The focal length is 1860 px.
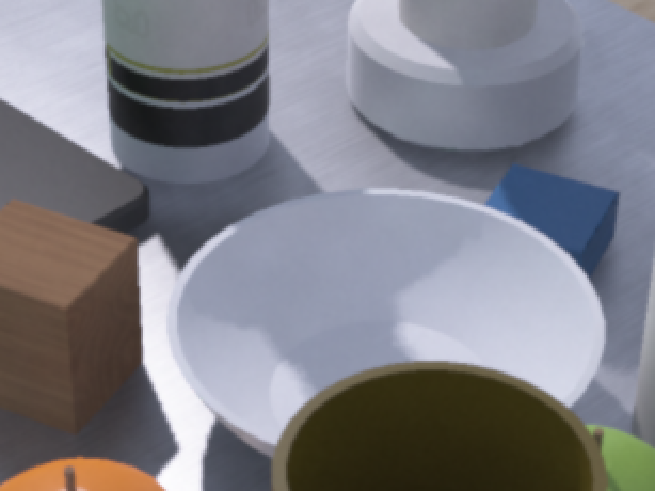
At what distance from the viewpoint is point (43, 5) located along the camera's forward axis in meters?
0.761

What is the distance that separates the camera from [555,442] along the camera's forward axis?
416 mm

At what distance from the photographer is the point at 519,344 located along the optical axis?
1.883 feet

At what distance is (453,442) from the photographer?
1.426 ft

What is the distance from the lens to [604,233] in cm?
62.2

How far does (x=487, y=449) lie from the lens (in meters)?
0.433

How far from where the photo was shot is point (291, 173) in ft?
2.186

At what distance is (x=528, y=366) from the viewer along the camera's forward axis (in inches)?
22.29
